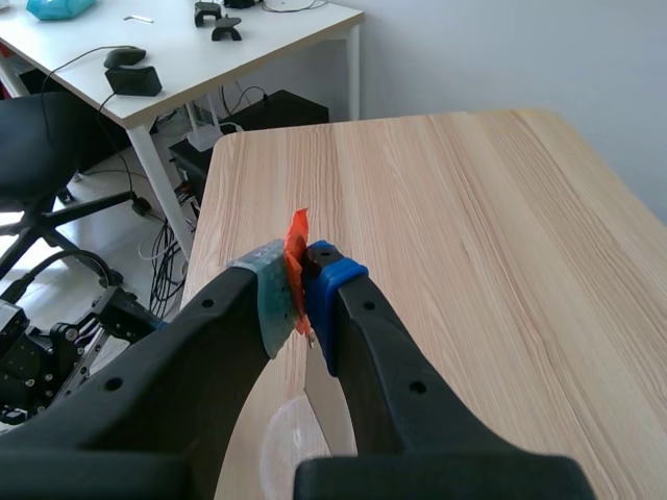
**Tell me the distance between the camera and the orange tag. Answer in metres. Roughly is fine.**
About 0.12 metres

